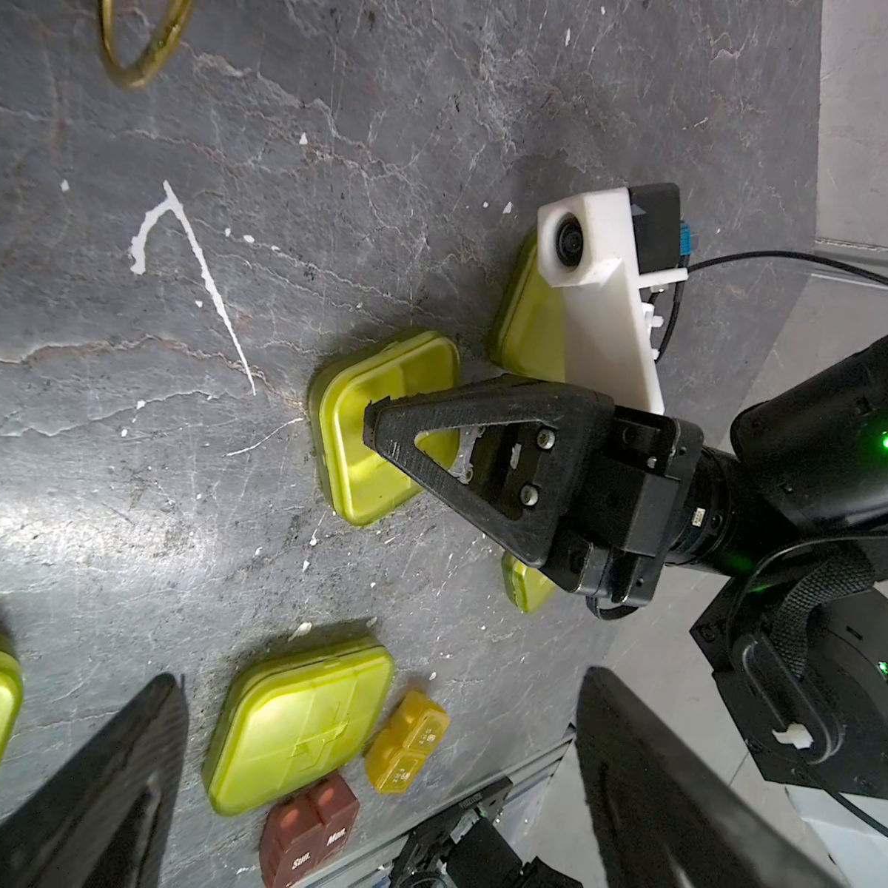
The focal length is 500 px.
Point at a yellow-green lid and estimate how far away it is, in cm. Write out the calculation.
Location: (301, 704)
Edges: (205, 759), (392, 675)
Size in pixels = sqrt((392 - 205)^2 + (759 - 675)^2) = 205 px
Actual size ≈ 10.0 cm
Distance from the camera = focal length * actual size / size in pixels = 500 * 10.0 / 205 = 24.4 cm
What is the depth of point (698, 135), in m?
0.32
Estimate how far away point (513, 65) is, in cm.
20.0
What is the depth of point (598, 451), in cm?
18.3
